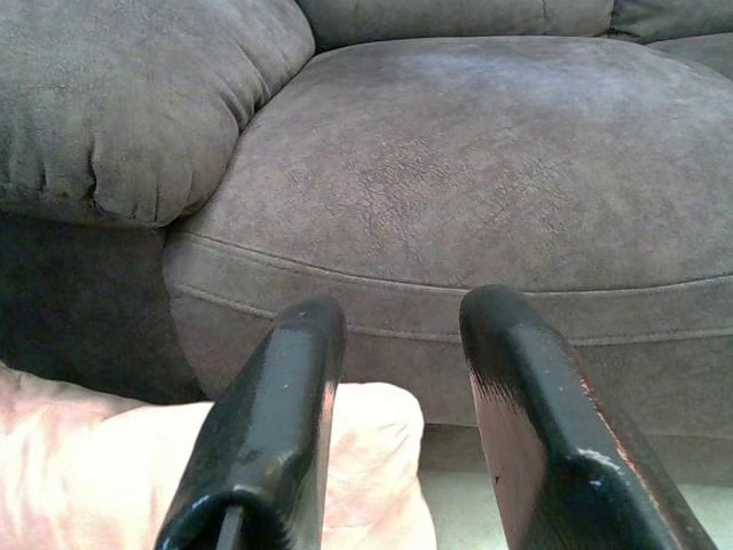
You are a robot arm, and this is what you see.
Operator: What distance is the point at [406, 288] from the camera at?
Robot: It's about 313 mm away.
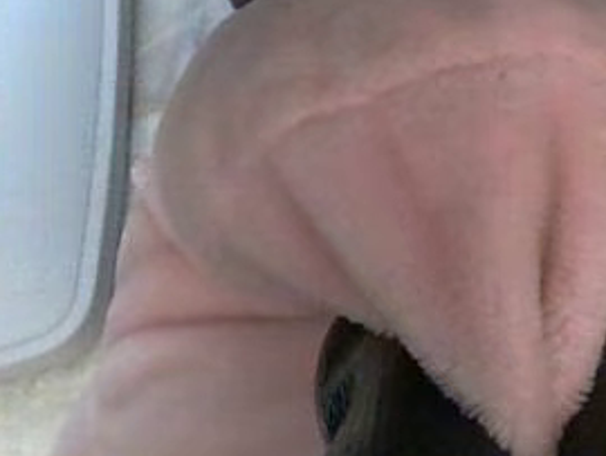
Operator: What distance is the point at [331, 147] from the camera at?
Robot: It's about 71 mm away.
